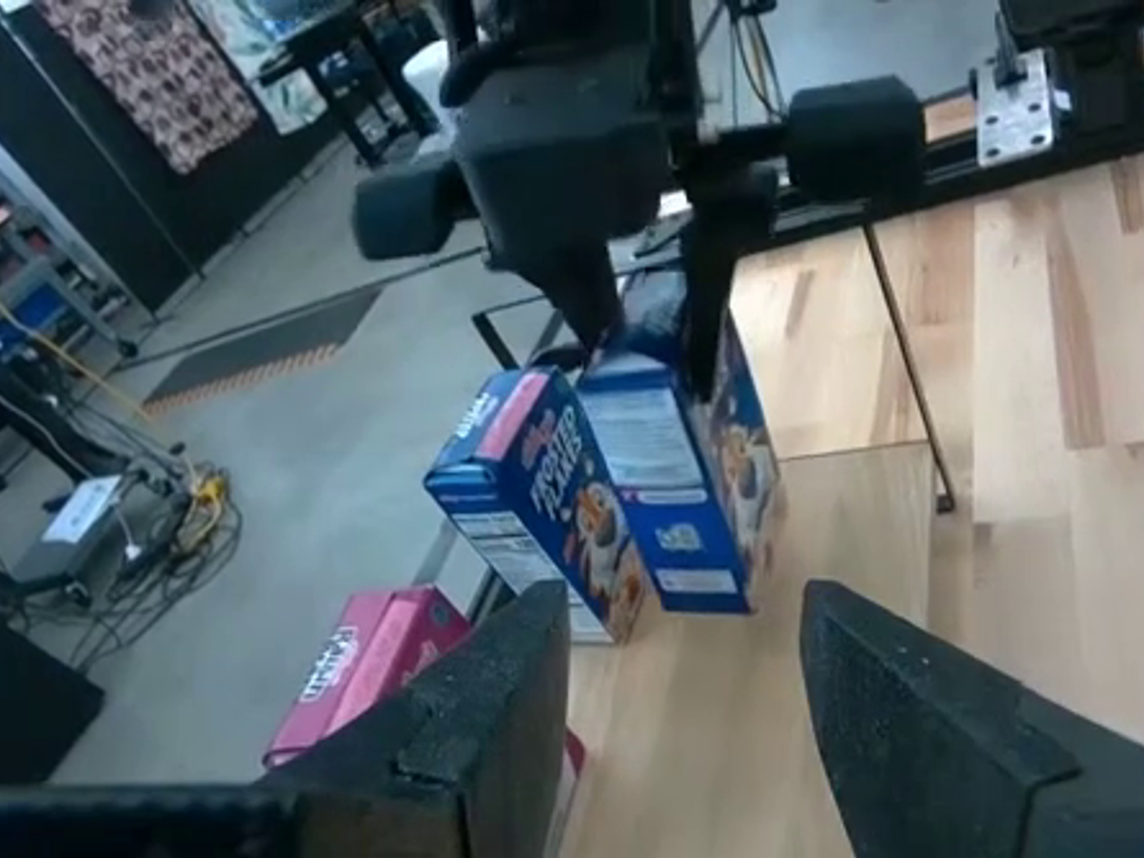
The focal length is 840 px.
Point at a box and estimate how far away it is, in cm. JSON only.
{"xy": [520, 489], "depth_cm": 35.1}
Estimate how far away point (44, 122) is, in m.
4.659
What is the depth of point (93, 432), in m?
3.715
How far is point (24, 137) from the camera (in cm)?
456.9
